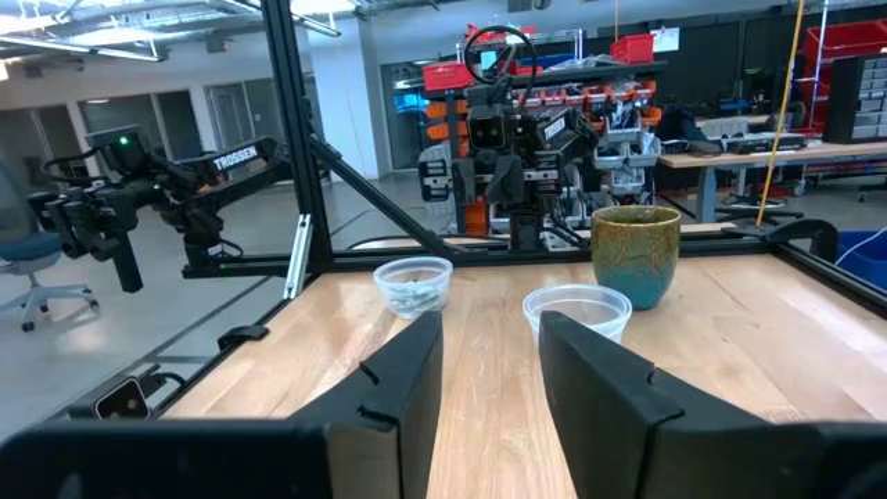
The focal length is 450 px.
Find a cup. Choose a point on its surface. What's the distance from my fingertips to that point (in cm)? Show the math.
Where the fingertips would meet: pixel (489, 328), depth ≈ 10.9 cm
Cup: pixel (635, 230), depth ≈ 48.7 cm
Forward = object depth - fingertip depth = 48.7 - 10.9 = 37.8 cm
Right of the fingertips ≈ 19.6 cm
Down from the fingertips ≈ -4.2 cm
Total distance = √(forward² + right² + down²) = √(37.8² + 19.6² + (-4.2)²) = 42.8 cm
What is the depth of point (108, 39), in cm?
493.6
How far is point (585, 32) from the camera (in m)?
4.582
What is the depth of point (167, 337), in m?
2.712
